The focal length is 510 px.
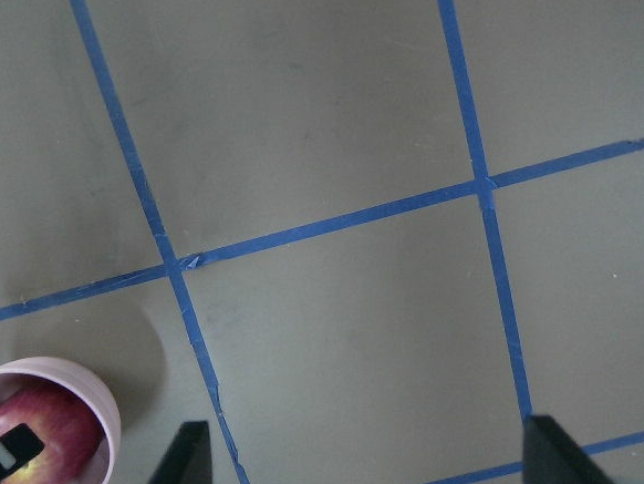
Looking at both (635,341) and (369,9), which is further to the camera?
(635,341)

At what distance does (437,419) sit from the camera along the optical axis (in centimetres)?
41.0

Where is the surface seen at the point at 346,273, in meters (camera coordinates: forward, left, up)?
(0.383, -0.019, -0.023)

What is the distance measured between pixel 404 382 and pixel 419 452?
0.212 feet

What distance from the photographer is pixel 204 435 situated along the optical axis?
13.8 centimetres

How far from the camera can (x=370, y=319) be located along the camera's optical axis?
1.283 feet

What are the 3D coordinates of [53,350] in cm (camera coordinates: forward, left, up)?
(40.2, 21.0, -8.5)

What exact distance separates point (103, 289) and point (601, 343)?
1.258ft

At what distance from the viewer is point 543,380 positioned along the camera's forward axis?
0.40 metres

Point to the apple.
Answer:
(42, 426)

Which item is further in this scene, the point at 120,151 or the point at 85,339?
the point at 85,339

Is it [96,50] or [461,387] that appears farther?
[461,387]

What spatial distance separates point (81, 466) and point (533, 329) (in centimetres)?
35.1

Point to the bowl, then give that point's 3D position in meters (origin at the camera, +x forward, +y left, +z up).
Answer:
(81, 392), at (0.352, 0.165, -0.103)

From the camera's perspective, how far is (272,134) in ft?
1.18

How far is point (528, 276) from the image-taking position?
0.38 metres

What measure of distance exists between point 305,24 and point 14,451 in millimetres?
310

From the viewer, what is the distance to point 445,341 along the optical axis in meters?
0.40

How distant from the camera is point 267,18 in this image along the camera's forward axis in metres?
0.34
